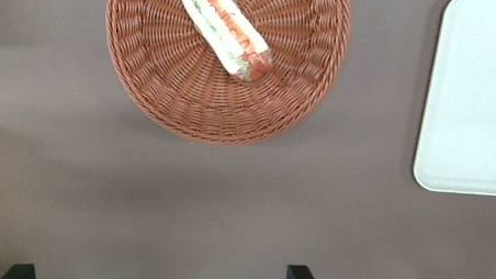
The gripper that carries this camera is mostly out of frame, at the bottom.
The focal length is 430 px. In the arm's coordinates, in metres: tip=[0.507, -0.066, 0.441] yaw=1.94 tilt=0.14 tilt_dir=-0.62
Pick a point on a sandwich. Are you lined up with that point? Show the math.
Sandwich: at (223, 25)
Going straight down, the gripper lands at: (221, 98)
Offset right in the image ≈ 0.006 m
Offset up in the image ≈ 0.095 m
Image right, in the arm's axes = (cos(yaw), sin(yaw)) = (cos(1.94), sin(1.94)) = (-0.361, 0.933)
Image up, in the arm's axes = (-sin(yaw), cos(yaw)) = (-0.933, -0.361)
Move = offset right × image right + offset up × image up = 0.006 × (-0.361, 0.933) + 0.095 × (-0.933, -0.361) = (-0.091, -0.029) m
Goal = tip + move = (0.507, -0.066) + (-0.091, -0.029) = (0.416, -0.095) m
Length of the move = √((-0.091)² + (-0.029)²) = 0.096 m
Lined up (within 0.02 m)? 0.096 ≥ 0.02, so no
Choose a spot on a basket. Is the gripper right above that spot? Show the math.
Basket: at (148, 75)
Going straight down, the gripper lands at: (221, 98)
Offset right in the image ≈ -0.097 m
Offset up in the image ≈ 0.033 m
Image right, in the arm's axes = (cos(yaw), sin(yaw)) = (cos(1.94), sin(1.94)) = (-0.361, 0.933)
Image up, in the arm's axes = (-sin(yaw), cos(yaw)) = (-0.933, -0.361)
Move = offset right × image right + offset up × image up = -0.097 × (-0.361, 0.933) + 0.033 × (-0.933, -0.361) = (0.004, -0.102) m
Goal = tip + move = (0.507, -0.066) + (0.004, -0.102) = (0.511, -0.168) m
Length of the move = √(0.004² + (-0.102)²) = 0.102 m
Lined up (within 0.02 m)? 0.102 ≥ 0.02, so no
